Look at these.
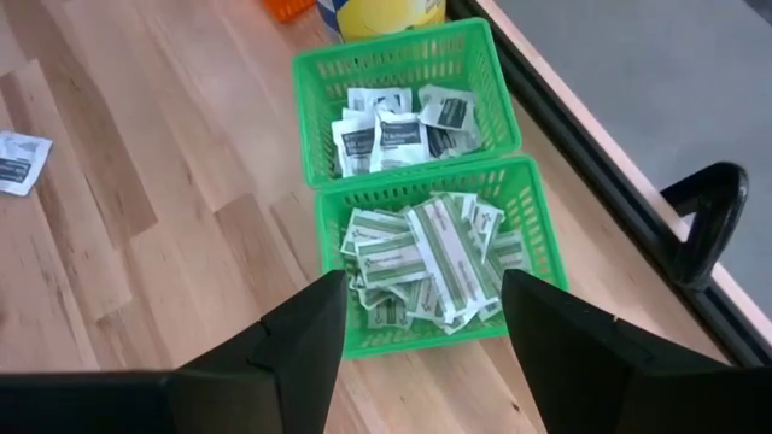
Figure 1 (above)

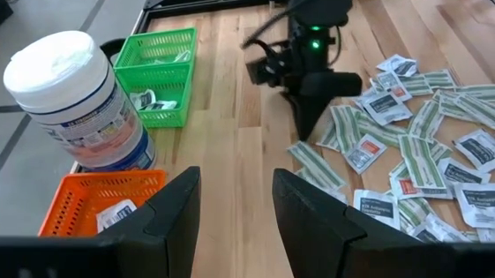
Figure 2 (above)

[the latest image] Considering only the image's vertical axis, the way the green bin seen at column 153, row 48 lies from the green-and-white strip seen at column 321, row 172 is up.
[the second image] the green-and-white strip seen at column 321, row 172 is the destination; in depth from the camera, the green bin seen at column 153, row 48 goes closer
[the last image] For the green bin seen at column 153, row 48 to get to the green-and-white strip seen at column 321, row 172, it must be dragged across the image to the right.
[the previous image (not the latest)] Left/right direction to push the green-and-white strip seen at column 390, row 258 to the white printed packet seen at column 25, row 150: left.
